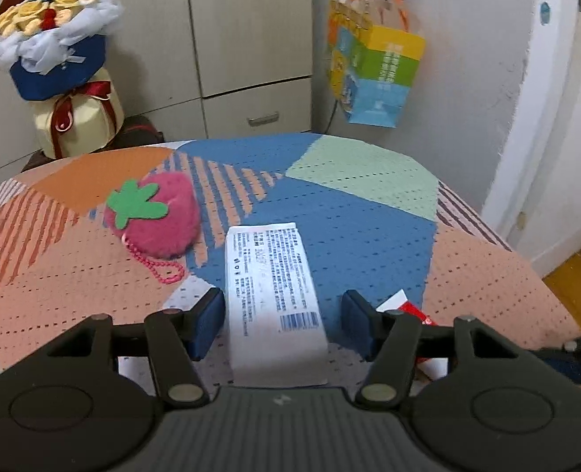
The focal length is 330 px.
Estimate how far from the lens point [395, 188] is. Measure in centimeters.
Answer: 25.5 centimeters
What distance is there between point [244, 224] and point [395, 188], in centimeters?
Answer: 12.6 centimeters
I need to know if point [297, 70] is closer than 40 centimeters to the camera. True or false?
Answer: false
